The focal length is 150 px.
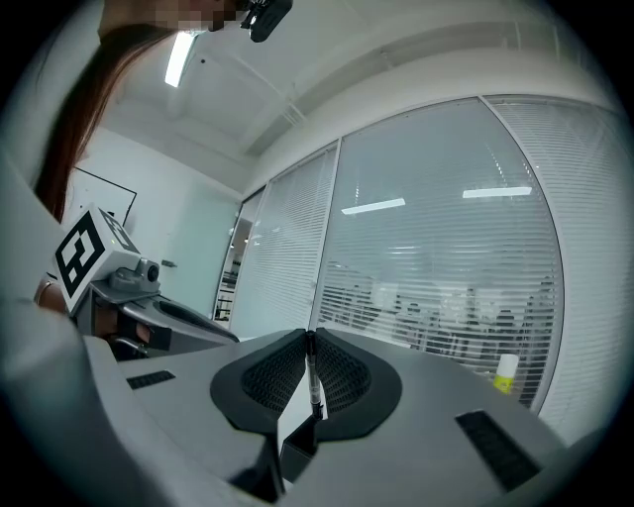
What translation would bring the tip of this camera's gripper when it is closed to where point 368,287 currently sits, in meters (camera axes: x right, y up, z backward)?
(0.230, -0.102, -0.517)

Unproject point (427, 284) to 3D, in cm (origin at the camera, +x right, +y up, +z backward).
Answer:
(40.8, -12.0, -47.3)

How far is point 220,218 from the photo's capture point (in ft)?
6.953

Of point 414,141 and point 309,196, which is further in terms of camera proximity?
point 309,196

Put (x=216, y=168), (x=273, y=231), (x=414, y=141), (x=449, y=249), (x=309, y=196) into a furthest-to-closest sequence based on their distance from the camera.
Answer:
1. (x=216, y=168)
2. (x=273, y=231)
3. (x=309, y=196)
4. (x=414, y=141)
5. (x=449, y=249)

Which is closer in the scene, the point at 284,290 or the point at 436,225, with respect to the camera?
the point at 436,225

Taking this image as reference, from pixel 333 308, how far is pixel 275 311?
0.455 m

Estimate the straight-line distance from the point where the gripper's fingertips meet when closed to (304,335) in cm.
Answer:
1.0

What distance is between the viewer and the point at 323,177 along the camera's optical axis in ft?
3.506

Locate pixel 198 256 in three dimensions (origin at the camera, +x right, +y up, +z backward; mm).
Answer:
(-1747, -70, -1882)

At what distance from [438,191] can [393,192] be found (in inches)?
8.29

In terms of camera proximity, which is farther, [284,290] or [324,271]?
[284,290]

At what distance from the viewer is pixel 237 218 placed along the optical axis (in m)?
2.318

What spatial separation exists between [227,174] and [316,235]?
92.69 inches

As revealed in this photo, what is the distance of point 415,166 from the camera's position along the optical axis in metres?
0.617

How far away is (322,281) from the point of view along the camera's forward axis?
2.587 ft

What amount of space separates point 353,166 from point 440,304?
90.9cm

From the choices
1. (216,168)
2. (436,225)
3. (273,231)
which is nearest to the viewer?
(436,225)

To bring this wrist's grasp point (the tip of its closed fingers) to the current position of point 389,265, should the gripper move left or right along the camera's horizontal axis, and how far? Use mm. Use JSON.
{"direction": "right", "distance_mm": 313}

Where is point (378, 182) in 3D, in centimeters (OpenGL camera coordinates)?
(33.9, 38.0, -74.1)

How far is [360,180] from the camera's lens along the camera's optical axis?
0.830 m

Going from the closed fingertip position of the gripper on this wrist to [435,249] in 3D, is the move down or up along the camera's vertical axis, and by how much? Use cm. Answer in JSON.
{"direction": "up", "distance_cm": 6.5}

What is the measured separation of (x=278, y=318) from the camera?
0.915m

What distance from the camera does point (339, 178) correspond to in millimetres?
952

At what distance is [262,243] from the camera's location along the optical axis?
1.369 meters

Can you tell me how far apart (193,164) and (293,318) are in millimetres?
2754

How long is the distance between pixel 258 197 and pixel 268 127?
120.6cm
